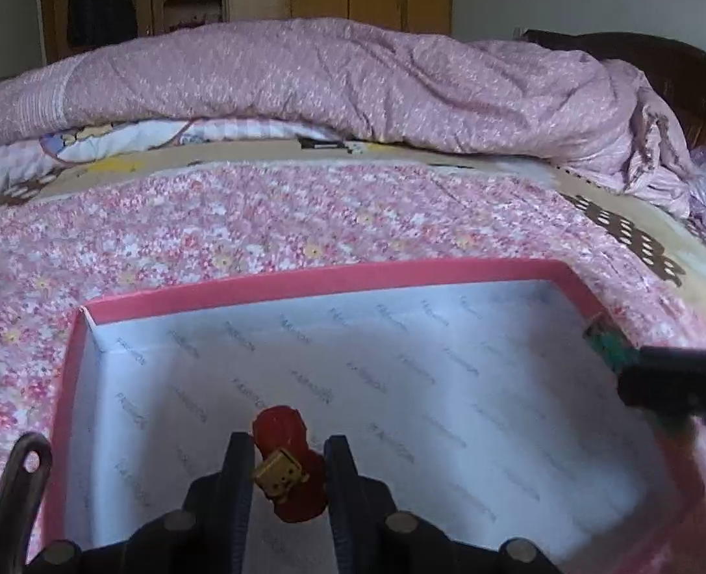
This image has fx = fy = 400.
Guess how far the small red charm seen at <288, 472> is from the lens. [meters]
0.105 m
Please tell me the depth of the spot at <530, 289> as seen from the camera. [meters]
0.237 m
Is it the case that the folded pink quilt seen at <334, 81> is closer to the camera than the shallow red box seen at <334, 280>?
no
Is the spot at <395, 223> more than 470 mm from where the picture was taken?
no
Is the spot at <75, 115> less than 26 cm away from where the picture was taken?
no
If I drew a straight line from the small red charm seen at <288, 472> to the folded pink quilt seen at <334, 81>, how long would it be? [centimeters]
65.2 cm
